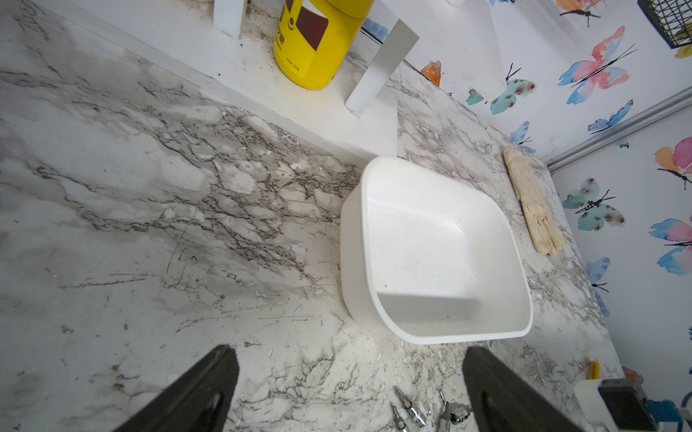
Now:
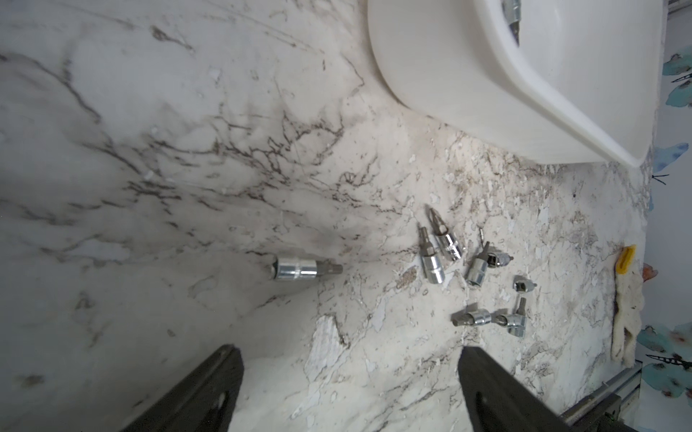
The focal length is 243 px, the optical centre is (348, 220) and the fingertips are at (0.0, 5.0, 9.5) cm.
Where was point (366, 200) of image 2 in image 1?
[352, 397]
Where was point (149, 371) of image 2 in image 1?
out of view
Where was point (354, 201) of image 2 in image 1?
[345, 401]
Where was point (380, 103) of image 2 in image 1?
[354, 330]
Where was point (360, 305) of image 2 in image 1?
out of view
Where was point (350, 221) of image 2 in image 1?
[344, 416]
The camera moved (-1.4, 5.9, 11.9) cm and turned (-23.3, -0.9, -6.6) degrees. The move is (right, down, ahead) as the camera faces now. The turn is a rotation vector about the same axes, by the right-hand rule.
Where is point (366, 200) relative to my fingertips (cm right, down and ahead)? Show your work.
Match in image 1: (352, 397)
Lens distortion: small, but non-square pixels can throw off triangulation
Depth by eye ~ 13.1 cm
Right of the camera = (x - centre x) * depth / focal length = (366 - 348) * 13.1 / 243 = 1.0 cm
Down from the camera = (y - centre y) * depth / focal length = (200 - 220) * 13.1 / 243 = -1.1 cm
From the fingertips = (right, down, depth) - fingertips = (1.0, -1.1, 13.1) - (0.0, 5.0, 9.5) = (1.0, -6.1, 3.6) cm
Would the fingertips close on that exact spot? no
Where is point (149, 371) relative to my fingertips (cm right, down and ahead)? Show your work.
Match in image 1: out of view, so can't triangulate
Depth by eye ~ 8.6 cm
Right of the camera ~ -7.1 cm
Down from the camera ~ 5.0 cm
From the fingertips = (right, down, depth) - fingertips = (-7.1, 5.0, 8.6) - (0.0, 5.0, 9.5) = (-7.1, 0.0, -0.9) cm
Would the fingertips close on that exact spot? no
